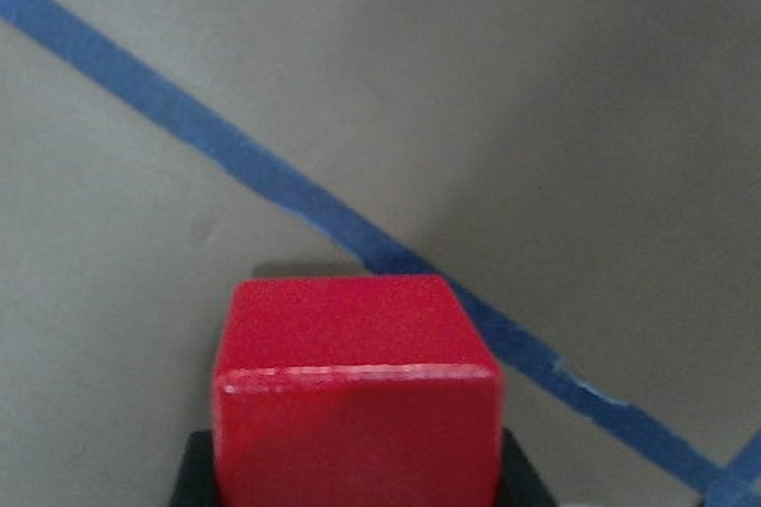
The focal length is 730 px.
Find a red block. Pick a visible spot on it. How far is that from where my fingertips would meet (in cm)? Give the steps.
Where the fingertips would meet: at (346, 469), depth ≈ 16.0 cm
Red block: at (357, 386), depth ≈ 12.8 cm
Ahead = object depth - fingertip depth = 12.8 - 16.0 = -3.2 cm
Right of the fingertips ≈ -0.1 cm
Down from the fingertips ≈ -2.6 cm
Total distance = sqrt(ahead^2 + right^2 + down^2) = sqrt((-3.2)^2 + (-0.1)^2 + (-2.6)^2) = 4.1 cm
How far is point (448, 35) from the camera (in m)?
0.168
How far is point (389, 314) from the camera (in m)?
0.150
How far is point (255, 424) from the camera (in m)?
0.129
